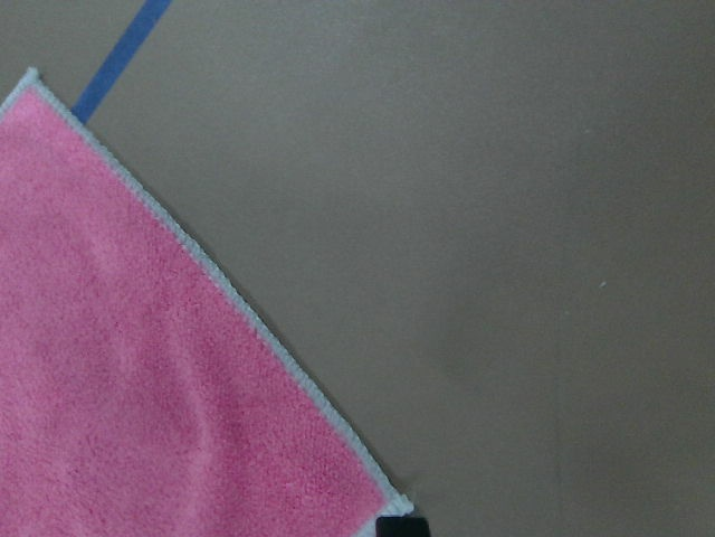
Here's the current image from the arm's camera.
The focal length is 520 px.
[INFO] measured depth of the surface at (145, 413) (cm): 22
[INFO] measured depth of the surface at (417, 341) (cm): 19
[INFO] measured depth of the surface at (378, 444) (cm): 19
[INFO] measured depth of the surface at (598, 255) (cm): 17
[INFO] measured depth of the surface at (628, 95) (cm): 17
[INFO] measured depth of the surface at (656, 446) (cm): 17
